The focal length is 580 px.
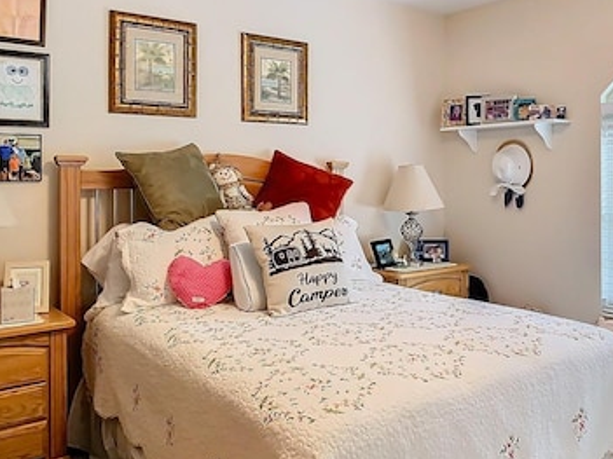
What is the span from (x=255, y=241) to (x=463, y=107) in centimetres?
215

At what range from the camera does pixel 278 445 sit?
1472mm

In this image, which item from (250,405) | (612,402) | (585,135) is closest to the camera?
(250,405)

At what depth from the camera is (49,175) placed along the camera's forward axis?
3009mm

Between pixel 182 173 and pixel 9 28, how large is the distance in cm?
101

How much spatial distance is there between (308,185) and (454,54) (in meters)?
1.77

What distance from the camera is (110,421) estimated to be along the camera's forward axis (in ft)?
9.03

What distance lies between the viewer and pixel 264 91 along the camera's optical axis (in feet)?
11.7

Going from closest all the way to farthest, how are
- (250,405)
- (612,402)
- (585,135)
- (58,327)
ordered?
(250,405), (612,402), (58,327), (585,135)

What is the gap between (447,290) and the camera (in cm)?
390

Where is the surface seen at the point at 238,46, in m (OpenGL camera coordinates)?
(-0.39, 1.09, -3.45)

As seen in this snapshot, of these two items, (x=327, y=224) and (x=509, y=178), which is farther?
(x=509, y=178)

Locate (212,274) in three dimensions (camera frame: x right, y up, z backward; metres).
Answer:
(-0.41, -0.20, -2.71)

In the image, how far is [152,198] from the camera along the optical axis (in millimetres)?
2973

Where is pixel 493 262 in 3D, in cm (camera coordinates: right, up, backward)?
(134, -23, -403)

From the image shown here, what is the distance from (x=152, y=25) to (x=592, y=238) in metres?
2.82

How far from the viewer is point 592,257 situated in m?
3.41

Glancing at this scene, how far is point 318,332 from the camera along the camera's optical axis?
2203 millimetres

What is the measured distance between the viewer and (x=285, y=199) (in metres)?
3.37

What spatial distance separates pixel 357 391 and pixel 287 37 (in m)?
2.60

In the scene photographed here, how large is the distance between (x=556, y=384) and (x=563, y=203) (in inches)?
79.1

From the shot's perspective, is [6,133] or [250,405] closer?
[250,405]
